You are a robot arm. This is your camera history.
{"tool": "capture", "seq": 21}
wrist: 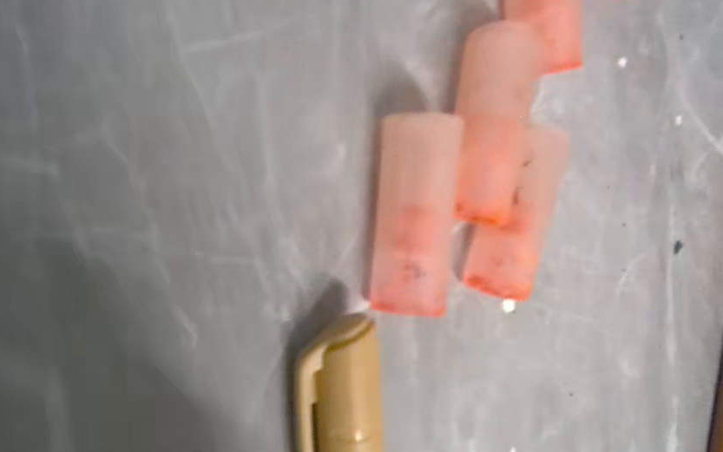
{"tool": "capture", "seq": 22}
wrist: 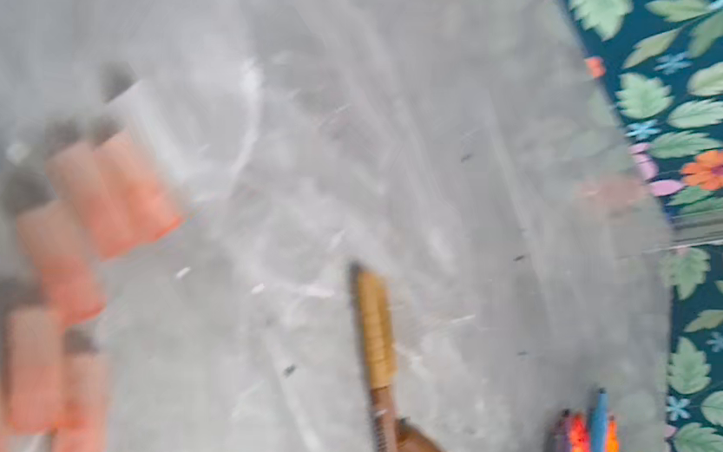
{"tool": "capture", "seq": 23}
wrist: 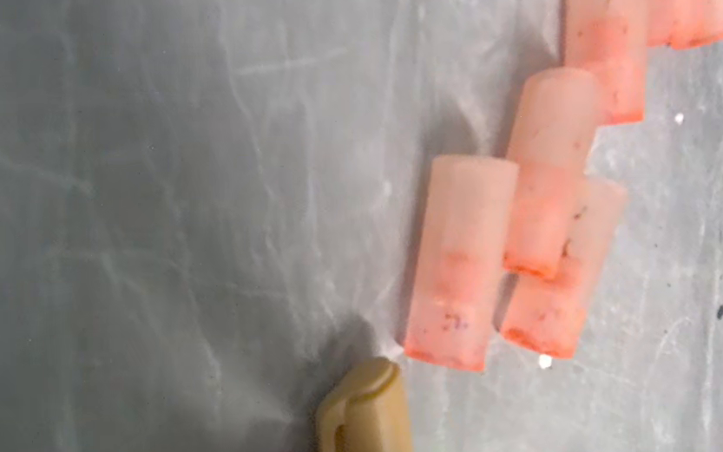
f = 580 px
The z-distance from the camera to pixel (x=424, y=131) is 114 millimeters.
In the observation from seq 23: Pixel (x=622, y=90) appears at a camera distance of 130 millimeters.
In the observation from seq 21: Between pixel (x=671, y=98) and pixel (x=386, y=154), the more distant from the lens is pixel (x=671, y=98).
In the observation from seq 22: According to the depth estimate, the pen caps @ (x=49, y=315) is 172 millimeters from the camera.
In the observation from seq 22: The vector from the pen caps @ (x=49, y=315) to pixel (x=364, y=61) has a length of 229 millimeters.
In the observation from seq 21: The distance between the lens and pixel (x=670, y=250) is 209 millimeters.
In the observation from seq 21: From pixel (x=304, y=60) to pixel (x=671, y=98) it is 139 millimeters.
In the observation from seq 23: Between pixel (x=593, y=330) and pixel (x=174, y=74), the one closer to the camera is pixel (x=174, y=74).
